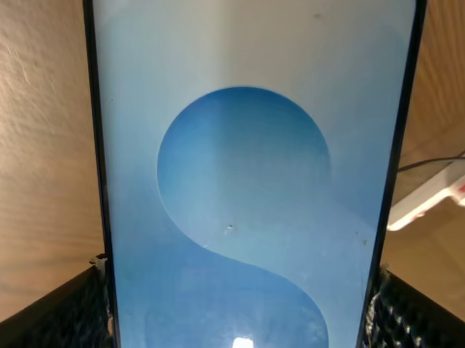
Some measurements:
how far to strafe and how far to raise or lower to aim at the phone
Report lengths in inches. Right 0 inches / up 2 inches.
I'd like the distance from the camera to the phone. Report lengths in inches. 3 inches.
